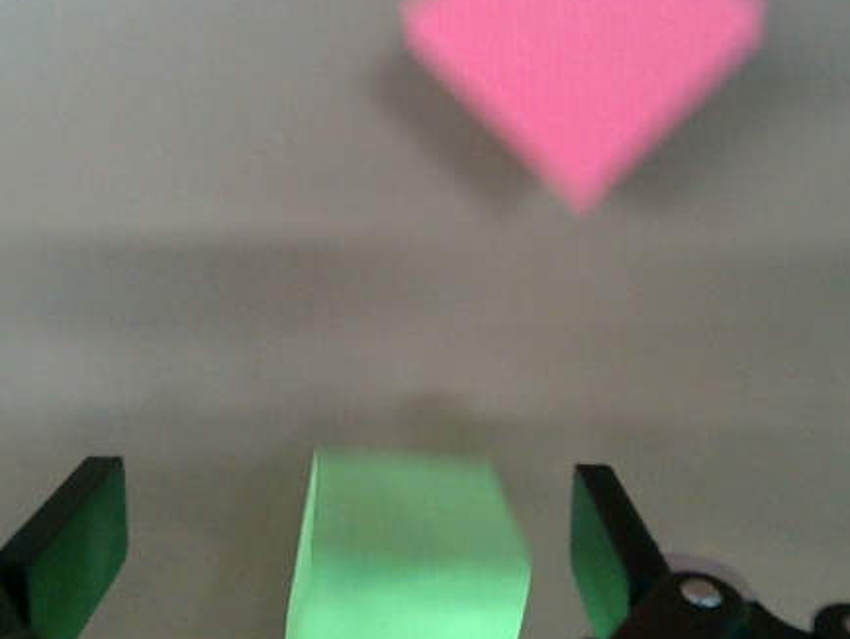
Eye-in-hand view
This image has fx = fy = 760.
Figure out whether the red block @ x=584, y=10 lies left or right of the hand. Right.
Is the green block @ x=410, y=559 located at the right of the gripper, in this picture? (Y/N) Y.
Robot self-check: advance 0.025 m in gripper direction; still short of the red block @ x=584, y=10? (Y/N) N.
